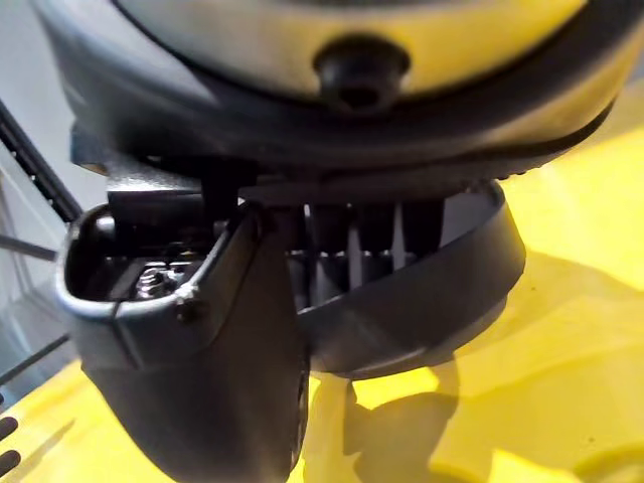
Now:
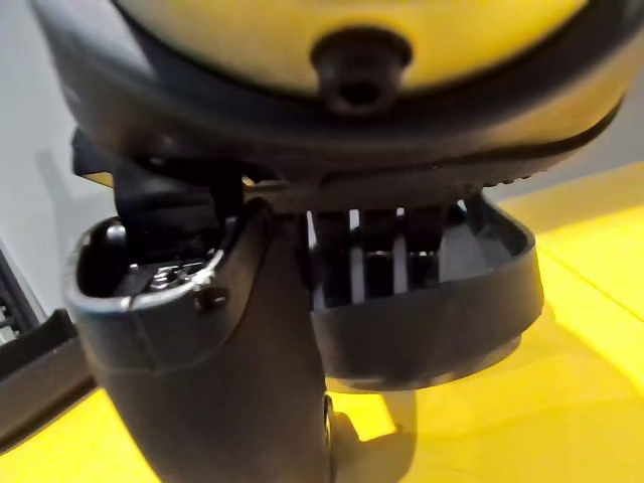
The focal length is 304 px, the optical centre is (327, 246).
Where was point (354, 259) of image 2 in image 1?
moved
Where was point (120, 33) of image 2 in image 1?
moved
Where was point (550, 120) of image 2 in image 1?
moved
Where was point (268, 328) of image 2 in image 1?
on the gripper
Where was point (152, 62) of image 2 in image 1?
moved
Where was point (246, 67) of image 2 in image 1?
moved
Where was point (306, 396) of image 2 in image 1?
on the gripper
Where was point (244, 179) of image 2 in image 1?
moved
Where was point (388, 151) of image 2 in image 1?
on the gripper
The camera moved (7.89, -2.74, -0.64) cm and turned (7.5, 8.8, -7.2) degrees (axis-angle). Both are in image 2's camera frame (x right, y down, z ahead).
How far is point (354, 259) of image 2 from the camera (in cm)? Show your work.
Match in image 1: it moved, so can't triangulate
Depth by eye ≈ 10.5 cm
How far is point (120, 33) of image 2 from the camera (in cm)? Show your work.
Match in image 1: it moved, so can't triangulate
Depth by eye ≈ 5.1 cm
